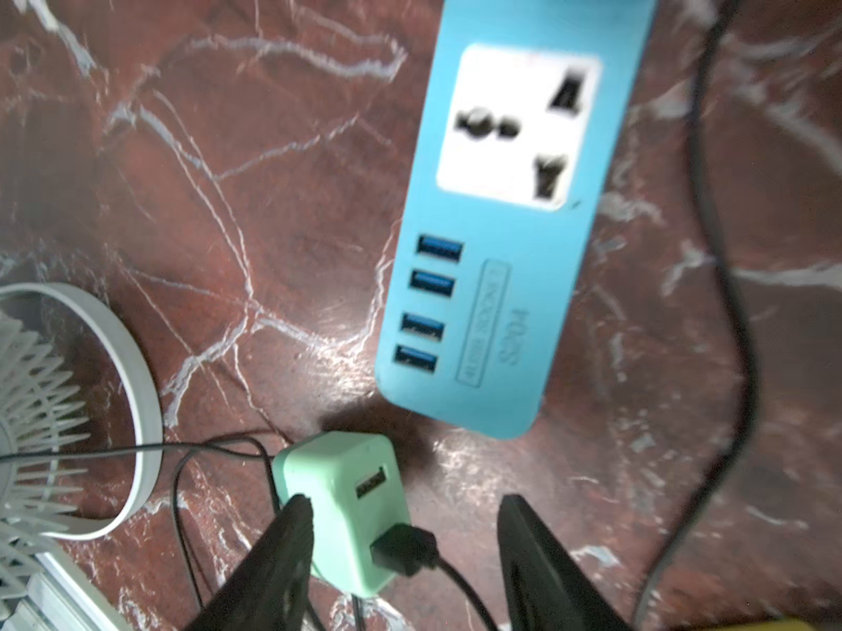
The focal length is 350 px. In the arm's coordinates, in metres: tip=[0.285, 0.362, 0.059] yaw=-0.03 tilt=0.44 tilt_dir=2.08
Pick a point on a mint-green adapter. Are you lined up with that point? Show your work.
Mint-green adapter: pixel (328, 481)
Spot straight below the gripper: (434, 438)
Gap right in the picture ≈ -0.025 m
Gap up in the picture ≈ 0.003 m
Picture right, in the arm's axes = (cos(yaw), sin(yaw)) = (cos(-0.03), sin(-0.03)) = (1.000, -0.030)
Picture up, in the arm's axes = (-sin(yaw), cos(yaw)) = (0.030, 1.000)
Move = gap right × picture right + gap up × picture up = -0.025 × (1.000, -0.030) + 0.003 × (0.030, 1.000) = (-0.025, 0.004) m
Target = tip + move = (0.285, 0.362) + (-0.025, 0.004) = (0.260, 0.366) m
Length of the move = √((-0.025)² + 0.004²) = 0.025 m
Lined up (within 0.02 m)? 0.025 ≥ 0.02, so no
